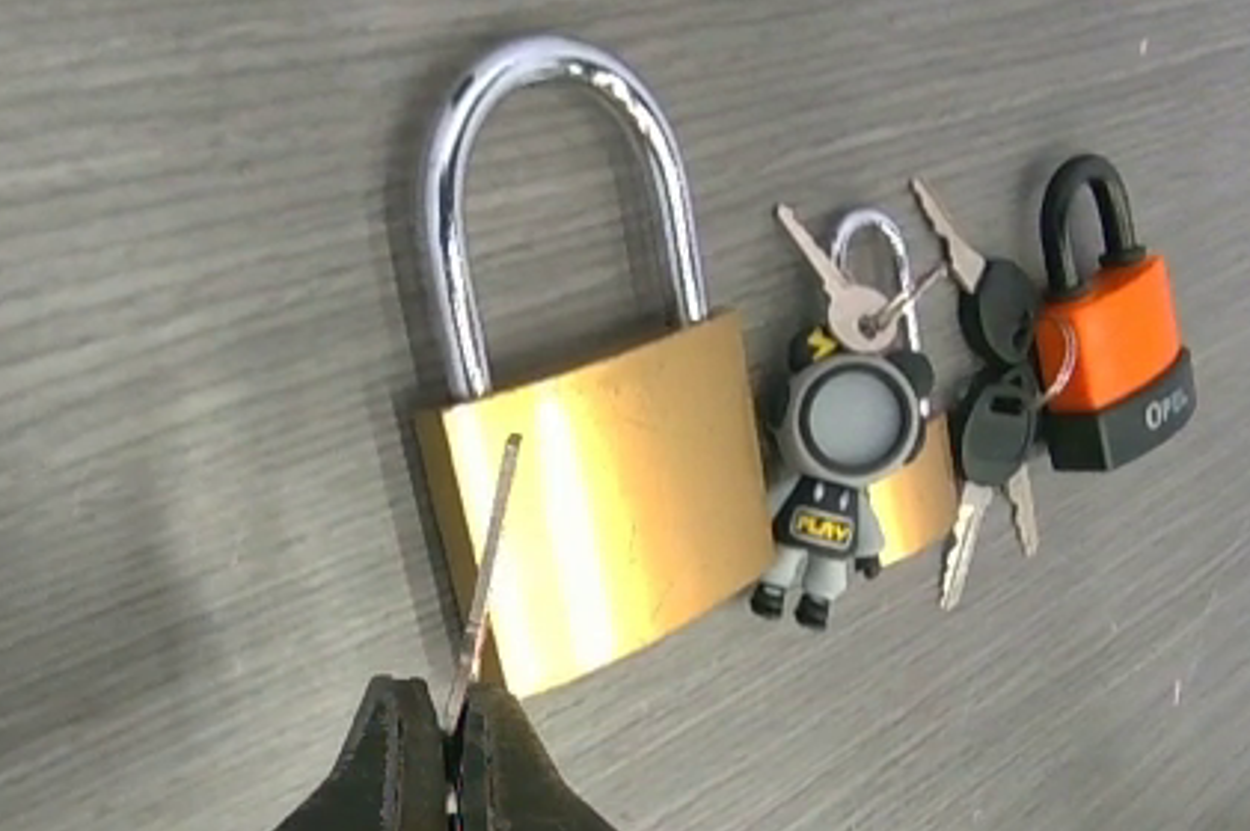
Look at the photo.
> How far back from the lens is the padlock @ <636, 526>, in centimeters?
Approximately 19.5 centimeters
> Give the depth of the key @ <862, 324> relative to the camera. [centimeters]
Approximately 22.4 centimeters
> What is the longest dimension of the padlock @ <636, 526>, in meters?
Approximately 0.098 meters
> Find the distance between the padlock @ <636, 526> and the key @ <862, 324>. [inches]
Approximately 2.7 inches
